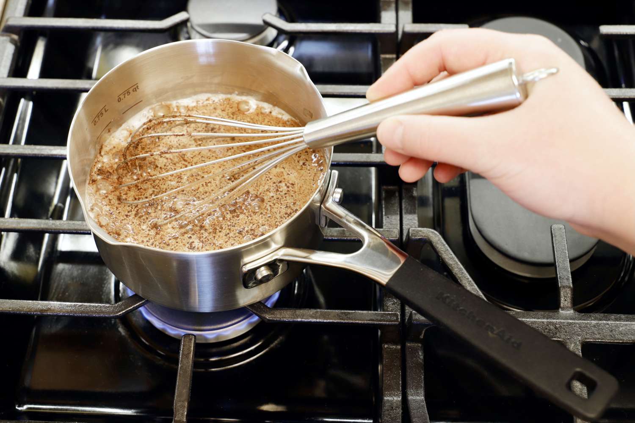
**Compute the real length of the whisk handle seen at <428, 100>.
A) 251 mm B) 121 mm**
B) 121 mm

